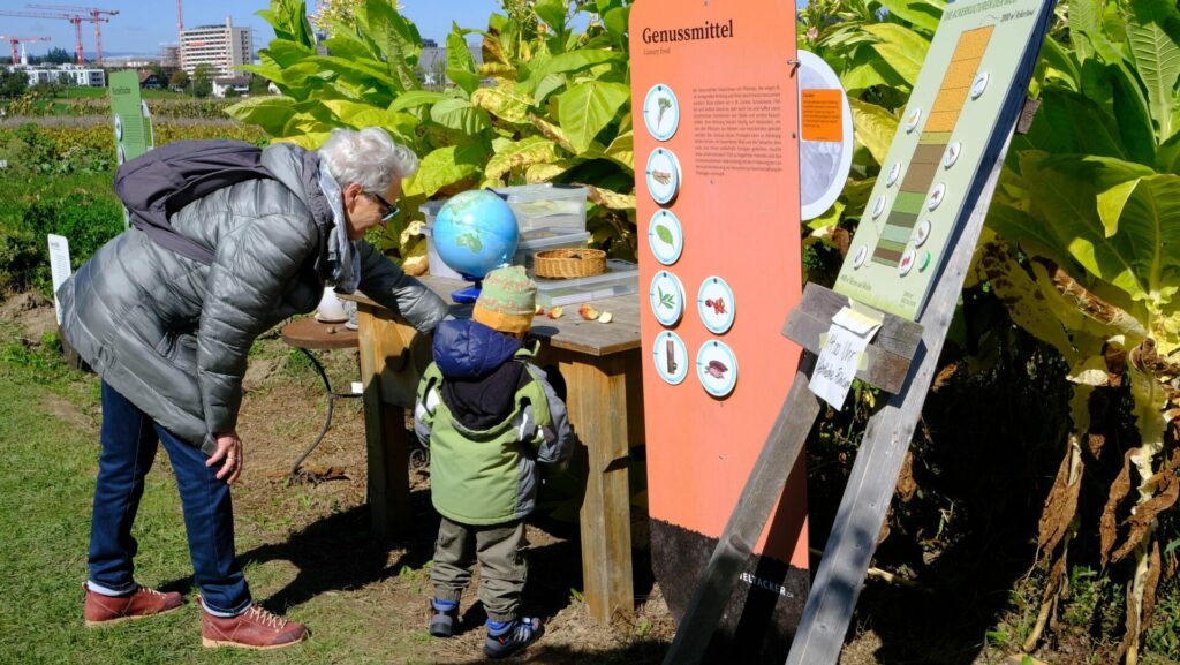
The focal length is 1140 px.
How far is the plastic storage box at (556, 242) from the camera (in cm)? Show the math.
Endpoints: (517, 249), (587, 245)
True size ~ 26.1 cm
Size in pixels = sqrt((587 - 517)**2 + (249 - 245)**2) = 70 px
Distance = focal length * true size / size in pixels = 1140 * 26.1 / 70 = 425.1 cm
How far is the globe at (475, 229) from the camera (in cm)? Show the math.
Endpoints: (475, 190), (475, 280)
True size ~ 31.5 cm
Size in pixels = 280 - 190 = 90 px
Distance = focal length * true size / size in pixels = 1140 * 31.5 / 90 = 399.0 cm
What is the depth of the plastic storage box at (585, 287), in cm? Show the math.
Endpoints: (537, 293), (638, 274)
True size ~ 36.4 cm
Size in pixels = sqrt((638 - 537)**2 + (293 - 274)**2) = 103 px
Distance = focal length * true size / size in pixels = 1140 * 36.4 / 103 = 402.9 cm
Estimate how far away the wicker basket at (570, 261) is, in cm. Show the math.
Endpoints: (533, 264), (606, 264)
True size ~ 25.8 cm
Size in pixels = 606 - 533 = 73 px
Distance = focal length * true size / size in pixels = 1140 * 25.8 / 73 = 402.9 cm
